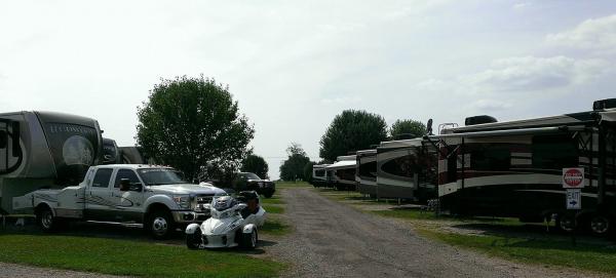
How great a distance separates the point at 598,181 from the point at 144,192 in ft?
37.7

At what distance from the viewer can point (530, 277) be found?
1016cm

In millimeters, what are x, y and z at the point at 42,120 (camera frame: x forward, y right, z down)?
(17656, -7879, -549)

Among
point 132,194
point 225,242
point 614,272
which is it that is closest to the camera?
point 614,272

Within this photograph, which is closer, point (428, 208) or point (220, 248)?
point (220, 248)

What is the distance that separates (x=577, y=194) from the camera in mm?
13664

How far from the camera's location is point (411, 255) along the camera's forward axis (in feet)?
40.9

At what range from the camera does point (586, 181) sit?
15.5m

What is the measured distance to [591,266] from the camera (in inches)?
440

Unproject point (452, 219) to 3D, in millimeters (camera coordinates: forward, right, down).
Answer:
(21516, 5219, 2897)

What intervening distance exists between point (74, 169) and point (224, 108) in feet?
17.4

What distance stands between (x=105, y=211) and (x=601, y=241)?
12.8m

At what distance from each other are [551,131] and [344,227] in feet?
21.9

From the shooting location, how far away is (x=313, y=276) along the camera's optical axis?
1007cm

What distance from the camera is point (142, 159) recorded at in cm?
2900

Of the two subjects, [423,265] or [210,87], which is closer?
[423,265]

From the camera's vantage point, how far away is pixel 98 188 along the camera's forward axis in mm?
16234

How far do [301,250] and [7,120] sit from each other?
10298 mm

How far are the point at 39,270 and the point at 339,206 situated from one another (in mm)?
19626

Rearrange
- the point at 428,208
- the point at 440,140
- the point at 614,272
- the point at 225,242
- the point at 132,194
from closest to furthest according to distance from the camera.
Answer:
the point at 614,272, the point at 225,242, the point at 132,194, the point at 440,140, the point at 428,208

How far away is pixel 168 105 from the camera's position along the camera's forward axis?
20125 millimetres

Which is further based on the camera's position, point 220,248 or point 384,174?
point 384,174

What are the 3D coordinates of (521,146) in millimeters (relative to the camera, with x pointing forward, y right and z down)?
(17047, 6106, 206)
